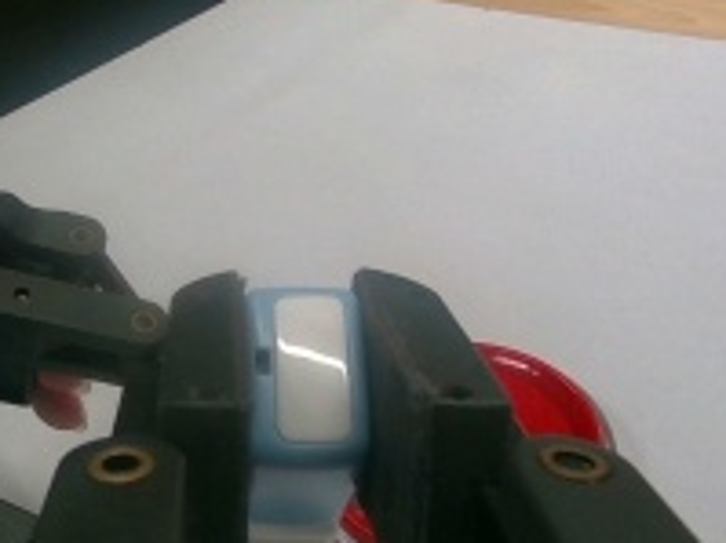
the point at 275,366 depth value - 9 centimetres
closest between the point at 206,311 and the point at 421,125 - the point at 206,311
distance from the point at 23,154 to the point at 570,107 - 29 centimetres
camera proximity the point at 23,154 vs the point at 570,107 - the point at 570,107
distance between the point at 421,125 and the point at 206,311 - 31 centimetres
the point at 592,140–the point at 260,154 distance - 15 centimetres
